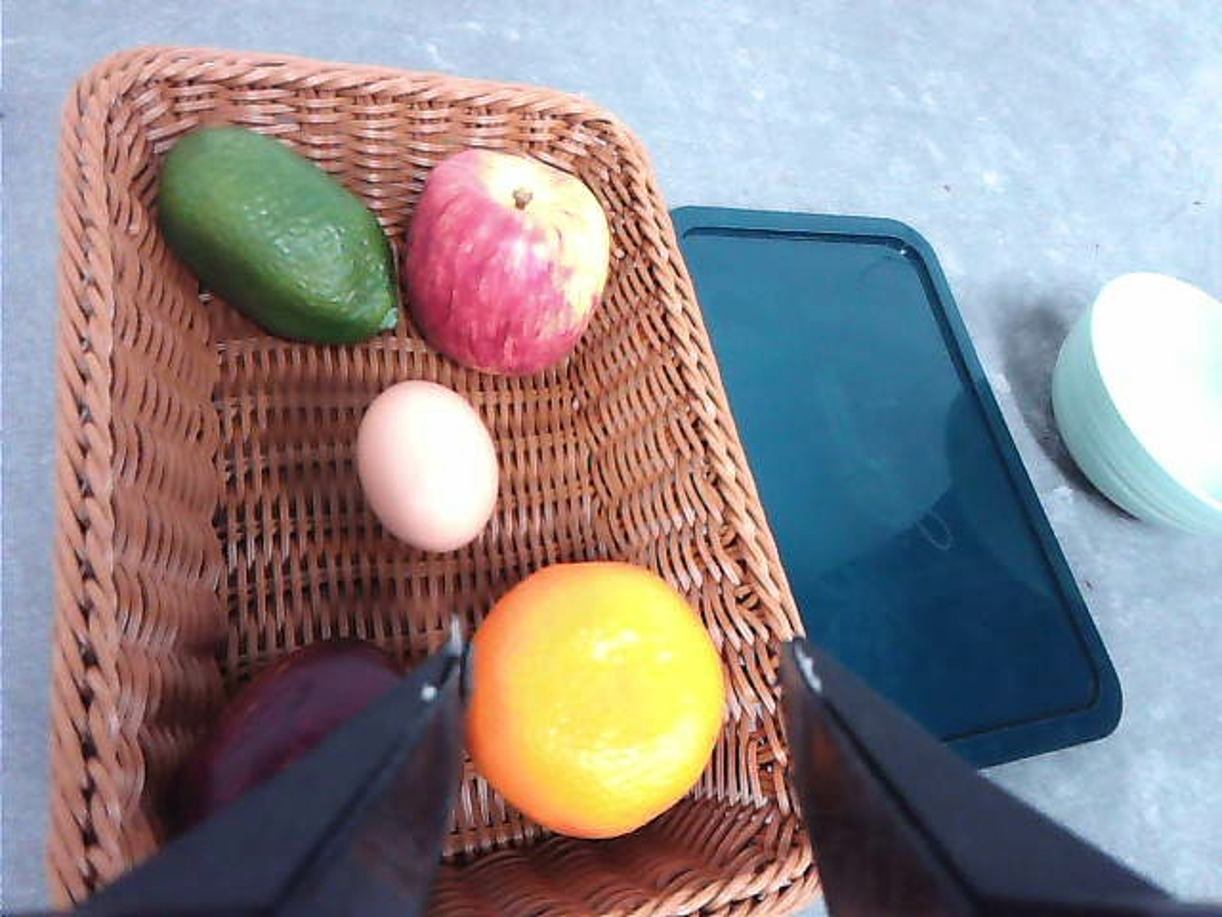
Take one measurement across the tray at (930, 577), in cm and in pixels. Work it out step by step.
True span ≈ 27.1 cm
Opposite edges: (771, 213), (1007, 758)
Apparent span = sqrt((1007 - 771)^2 + (758 - 213)^2) = 594 px
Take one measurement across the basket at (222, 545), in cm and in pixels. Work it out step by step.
True span ≈ 19.7 cm
Opposite edges: (57, 477), (752, 488)
Apparent span = sqrt((752 - 57)^2 + (488 - 477)^2) = 695 px
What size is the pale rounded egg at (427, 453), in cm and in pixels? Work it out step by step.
True span ≈ 5.6 cm
Opposite edges: (427, 383), (427, 549)
Apparent span = 549 - 383 = 166 px
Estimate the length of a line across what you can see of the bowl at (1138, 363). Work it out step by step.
True span ≈ 12.3 cm
Opposite edges: (1137, 274), (1137, 514)
Apparent span = 514 - 274 = 240 px
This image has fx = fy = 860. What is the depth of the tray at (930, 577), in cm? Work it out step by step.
Distance from the camera = focal length * true span / apparent span = 860 * 27.1 / 594 = 39.2 cm
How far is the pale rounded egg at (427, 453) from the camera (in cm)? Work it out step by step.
Distance from the camera = focal length * true span / apparent span = 860 * 5.6 / 166 = 29.0 cm
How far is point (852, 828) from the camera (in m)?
0.097
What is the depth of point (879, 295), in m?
0.445
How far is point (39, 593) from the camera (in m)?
0.260
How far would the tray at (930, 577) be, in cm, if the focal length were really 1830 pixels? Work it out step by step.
Distance from the camera = focal length * true span / apparent span = 1830 * 27.1 / 594 = 83.5 cm
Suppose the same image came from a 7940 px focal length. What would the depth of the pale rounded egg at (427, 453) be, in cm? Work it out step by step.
Distance from the camera = focal length * true span / apparent span = 7940 * 5.6 / 166 = 267.9 cm
